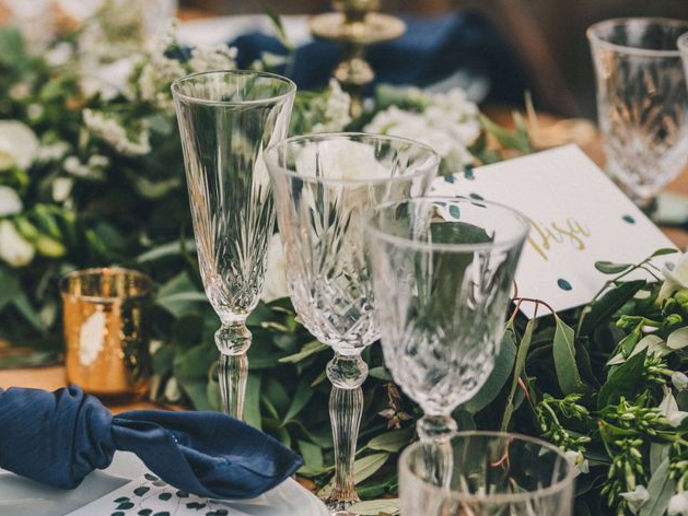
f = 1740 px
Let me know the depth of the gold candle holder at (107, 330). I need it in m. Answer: 0.985
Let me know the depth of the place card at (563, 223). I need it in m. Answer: 0.930
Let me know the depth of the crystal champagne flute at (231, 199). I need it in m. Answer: 0.827
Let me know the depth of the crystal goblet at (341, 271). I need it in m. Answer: 0.800
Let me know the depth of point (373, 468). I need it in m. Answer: 0.883
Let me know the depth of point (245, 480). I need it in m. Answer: 0.787
